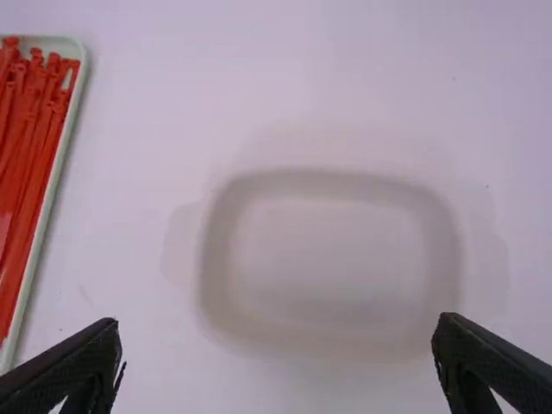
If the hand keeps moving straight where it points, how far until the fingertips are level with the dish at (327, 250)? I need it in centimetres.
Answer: In the pointing direction, the distance still to close between the jaws and the dish at (327, 250) is 16.5 cm.
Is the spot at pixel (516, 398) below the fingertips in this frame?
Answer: Yes.
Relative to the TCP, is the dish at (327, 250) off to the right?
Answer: Yes.
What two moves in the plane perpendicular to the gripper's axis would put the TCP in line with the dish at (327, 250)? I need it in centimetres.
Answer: Aligning the claw with the dish at (327, 250) in the tool frame takes 4.0 cm to the right and 7.7 cm down.
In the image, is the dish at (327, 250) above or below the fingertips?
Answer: In the image, the dish at (327, 250) is above the fingertips.
